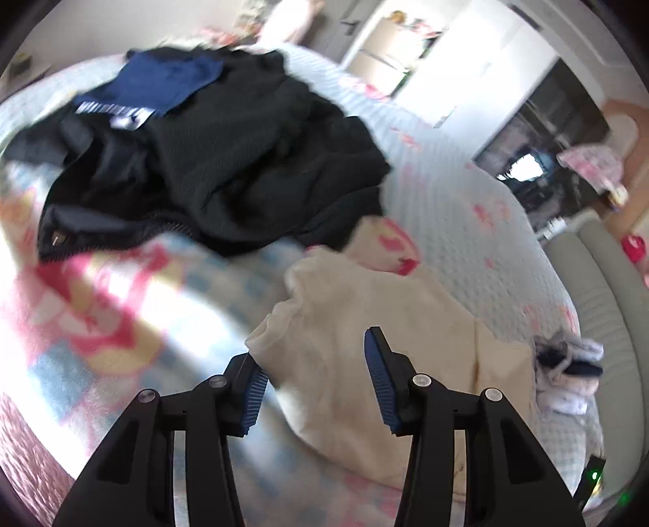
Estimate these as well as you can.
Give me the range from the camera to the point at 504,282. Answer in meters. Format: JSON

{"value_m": 0.483}

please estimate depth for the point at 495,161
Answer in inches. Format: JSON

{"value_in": 60.8}

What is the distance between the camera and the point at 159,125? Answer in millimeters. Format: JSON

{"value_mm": 162}

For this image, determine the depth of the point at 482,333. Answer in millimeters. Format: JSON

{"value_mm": 247}

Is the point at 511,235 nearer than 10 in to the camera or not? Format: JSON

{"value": false}

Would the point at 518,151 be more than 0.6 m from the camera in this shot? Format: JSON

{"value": true}

